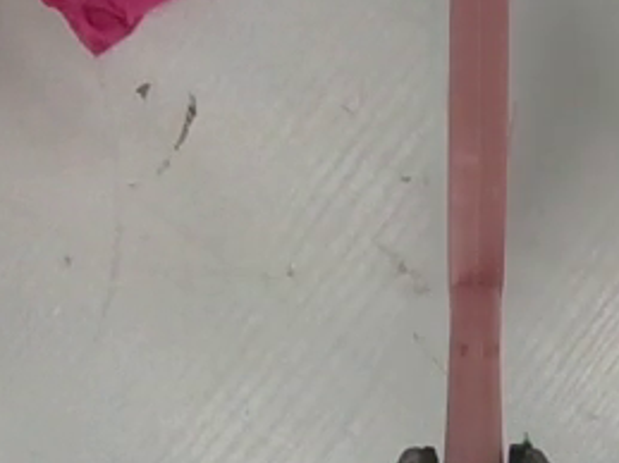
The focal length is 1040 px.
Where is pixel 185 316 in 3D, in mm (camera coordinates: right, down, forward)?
(-40, 28, 344)

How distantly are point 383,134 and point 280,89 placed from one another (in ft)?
0.114

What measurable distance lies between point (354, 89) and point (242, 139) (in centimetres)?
3.9

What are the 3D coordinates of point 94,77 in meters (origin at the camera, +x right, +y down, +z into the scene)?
(-0.065, -0.047, 0.341)

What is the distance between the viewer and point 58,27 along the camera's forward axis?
342mm

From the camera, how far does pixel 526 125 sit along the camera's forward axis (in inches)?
12.58

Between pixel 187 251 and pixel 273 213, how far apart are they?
31 mm

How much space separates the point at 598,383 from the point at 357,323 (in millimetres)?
81

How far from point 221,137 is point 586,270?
4.84 inches

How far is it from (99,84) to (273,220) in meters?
0.068

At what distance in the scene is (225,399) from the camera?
0.344 meters

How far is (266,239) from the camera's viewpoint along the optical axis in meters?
0.337

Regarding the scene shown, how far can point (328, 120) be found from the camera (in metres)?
0.330

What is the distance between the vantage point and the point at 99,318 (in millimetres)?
348

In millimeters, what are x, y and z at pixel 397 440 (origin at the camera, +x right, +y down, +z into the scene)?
(29, 69, 336)

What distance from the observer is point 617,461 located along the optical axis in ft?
1.064

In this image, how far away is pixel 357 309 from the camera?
33.4 centimetres

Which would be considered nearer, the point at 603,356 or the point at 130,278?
the point at 603,356

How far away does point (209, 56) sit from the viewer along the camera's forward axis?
0.334 meters
